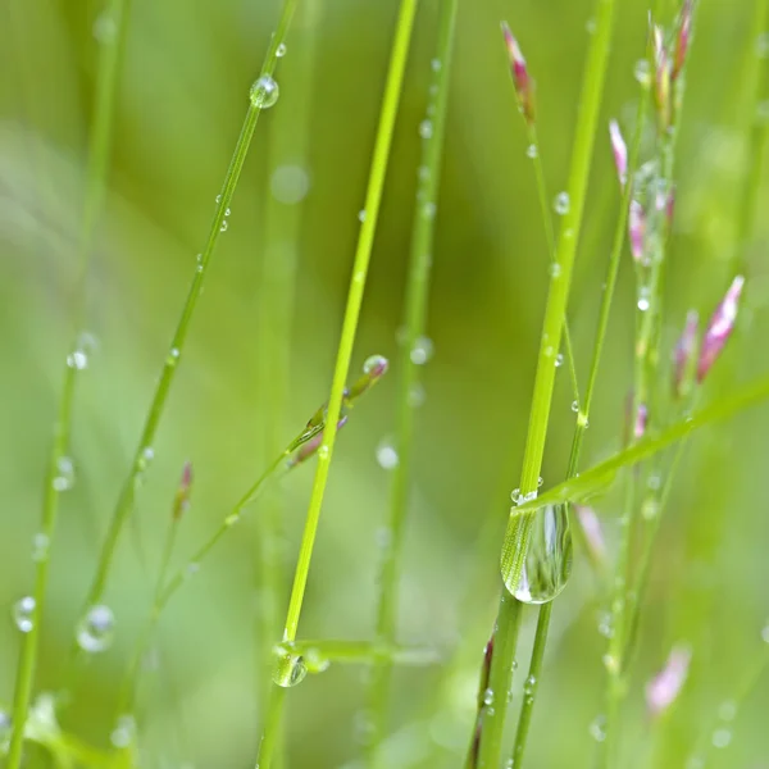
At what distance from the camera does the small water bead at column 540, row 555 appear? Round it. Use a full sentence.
Looking through the camera, the small water bead at column 540, row 555 is about 5 centimeters away.
